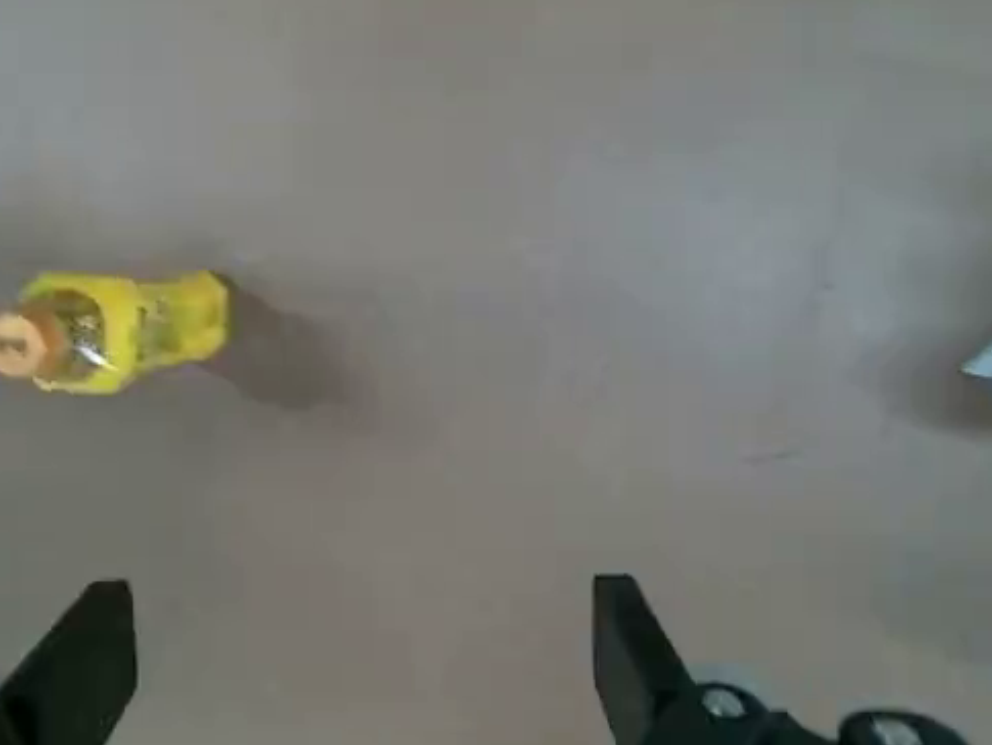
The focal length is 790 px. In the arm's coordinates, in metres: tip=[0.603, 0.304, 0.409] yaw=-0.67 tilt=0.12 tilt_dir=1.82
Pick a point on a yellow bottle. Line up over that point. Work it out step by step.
Yellow bottle: at (80, 334)
Spot straight below the gripper: (459, 360)
Offset right in the image ≈ -0.172 m
Offset up in the image ≈ 0.033 m
Image right, in the arm's axes = (cos(yaw), sin(yaw)) = (cos(-0.67), sin(-0.67)) = (0.784, -0.621)
Image up, in the arm's axes = (-sin(yaw), cos(yaw)) = (0.621, 0.784)
Move = offset right × image right + offset up × image up = -0.172 × (0.784, -0.621) + 0.033 × (0.621, 0.784) = (-0.114, 0.133) m
New position = tip + move = (0.603, 0.304) + (-0.114, 0.133) = (0.489, 0.437) m
Distance to move = √((-0.114)² + 0.133²) = 0.175 m
Lined up already (within 0.02 m)? 0.175 ≥ 0.02, so no
